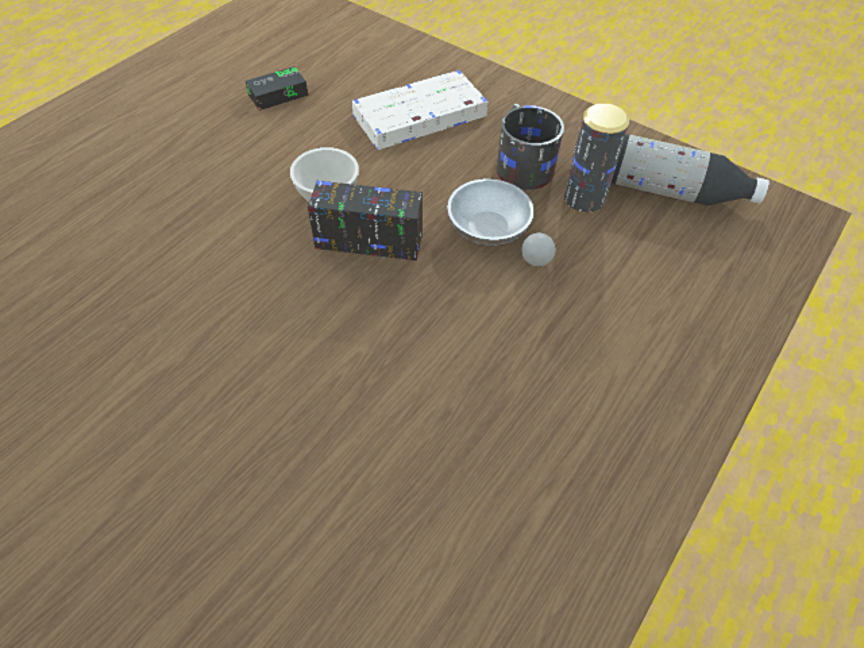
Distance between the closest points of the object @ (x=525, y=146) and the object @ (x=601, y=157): 28mm
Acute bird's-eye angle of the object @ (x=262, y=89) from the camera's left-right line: 30°
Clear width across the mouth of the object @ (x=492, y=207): 99mm
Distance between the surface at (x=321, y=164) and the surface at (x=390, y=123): 124mm
